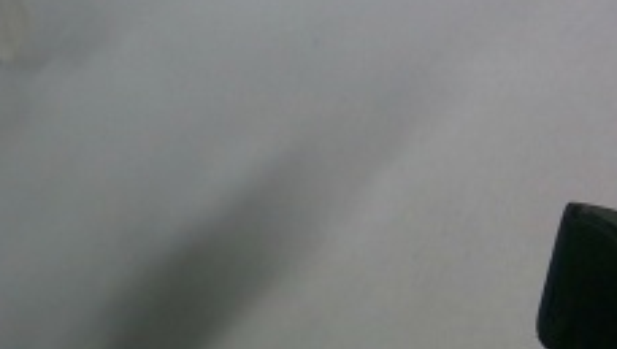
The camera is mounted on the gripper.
<question>depth from camera for the point at 20,90
Round it. Write numbers in words.</question>
<answer>Fourteen centimetres.</answer>
<question>Camera-to-point at 217,263 range? Round it. Write numbers in words.</question>
<answer>Fifteen centimetres.</answer>
<question>What's the depth to the point at 47,201? Round it. Write numbers in words.</question>
<answer>Fourteen centimetres.</answer>
<question>Tell me which of the point at 566,236 and the point at 439,85 is more distant from the lens.</question>
<answer>The point at 439,85.</answer>
<question>please estimate depth for the point at 309,77
Round it. Write numbers in words.</question>
<answer>Sixteen centimetres.</answer>
<question>Give me the depth of the point at 315,152. Round it. Write numbers in words.</question>
<answer>Sixteen centimetres.</answer>
